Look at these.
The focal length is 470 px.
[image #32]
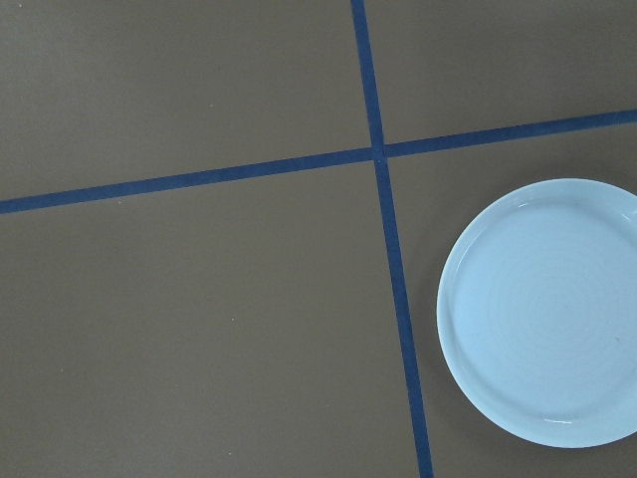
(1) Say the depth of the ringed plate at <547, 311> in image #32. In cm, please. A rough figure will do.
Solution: 35 cm.
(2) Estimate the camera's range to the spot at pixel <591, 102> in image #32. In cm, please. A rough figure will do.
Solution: 35 cm.
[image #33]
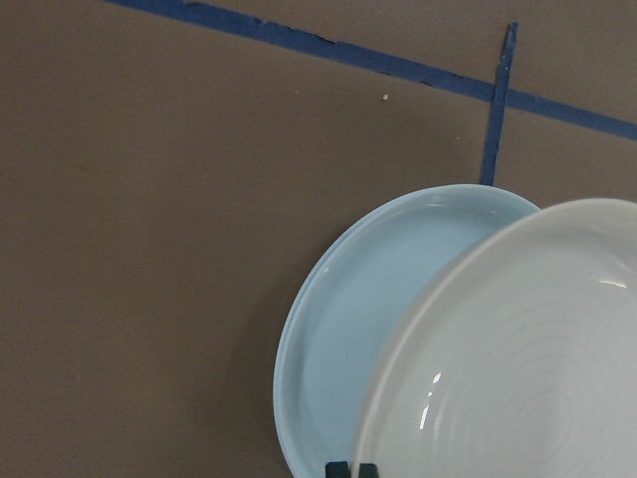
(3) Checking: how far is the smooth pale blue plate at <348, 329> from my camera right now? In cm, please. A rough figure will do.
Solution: 24 cm.
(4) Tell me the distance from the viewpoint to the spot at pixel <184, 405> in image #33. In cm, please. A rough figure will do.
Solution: 21 cm.
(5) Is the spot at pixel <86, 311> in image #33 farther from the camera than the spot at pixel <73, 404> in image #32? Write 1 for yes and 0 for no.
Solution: 0
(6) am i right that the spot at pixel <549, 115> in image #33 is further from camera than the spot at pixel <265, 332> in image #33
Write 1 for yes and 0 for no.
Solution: 1
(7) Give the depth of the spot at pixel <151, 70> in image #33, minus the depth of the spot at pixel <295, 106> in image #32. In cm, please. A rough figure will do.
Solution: -17 cm.
